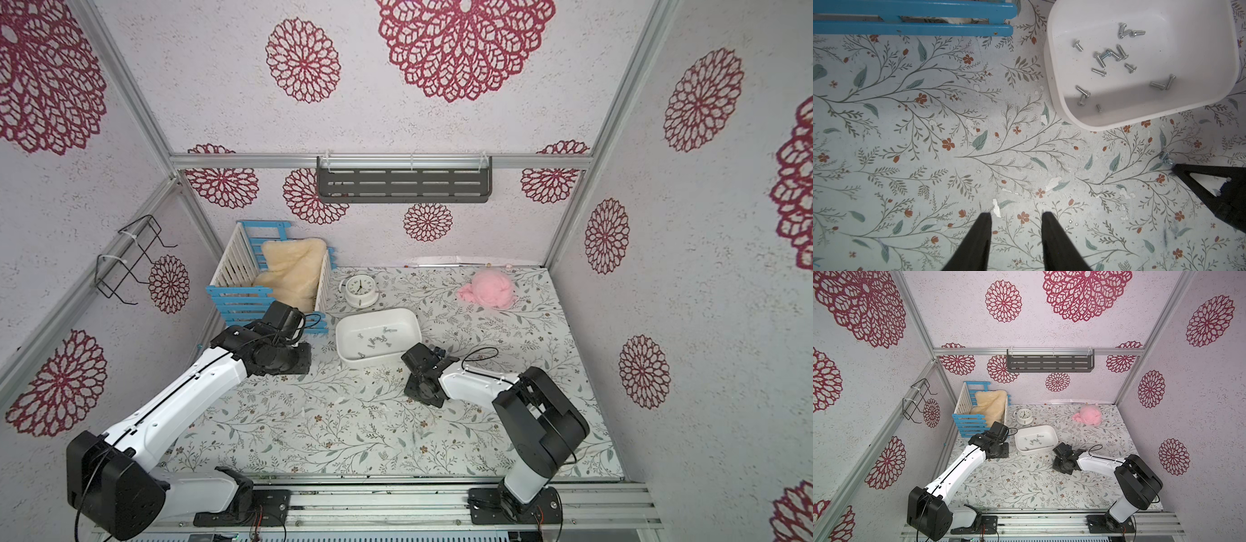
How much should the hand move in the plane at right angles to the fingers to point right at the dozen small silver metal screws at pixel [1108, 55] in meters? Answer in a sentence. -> Lining up the fingers on the dozen small silver metal screws at pixel [1108, 55] means moving them 0.142 m to the right and 0.085 m up.
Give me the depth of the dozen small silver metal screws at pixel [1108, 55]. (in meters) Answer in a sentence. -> The dozen small silver metal screws at pixel [1108, 55] has a depth from the camera of 0.243 m.
